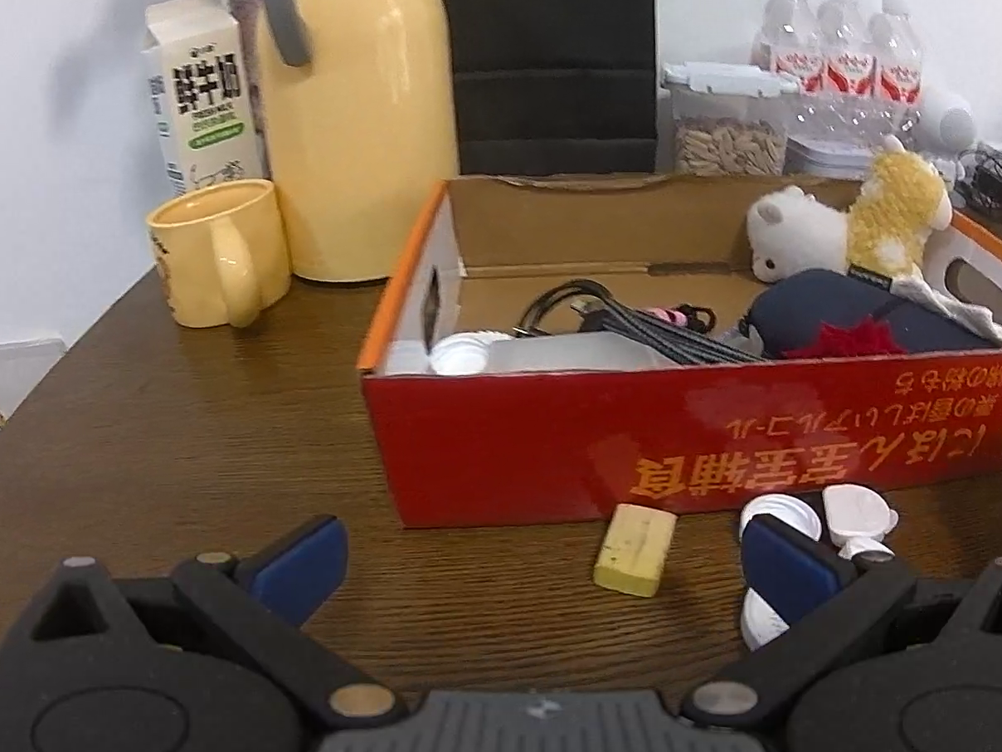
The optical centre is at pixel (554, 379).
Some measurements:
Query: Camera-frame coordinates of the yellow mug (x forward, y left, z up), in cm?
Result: (32.8, 19.4, 7.2)
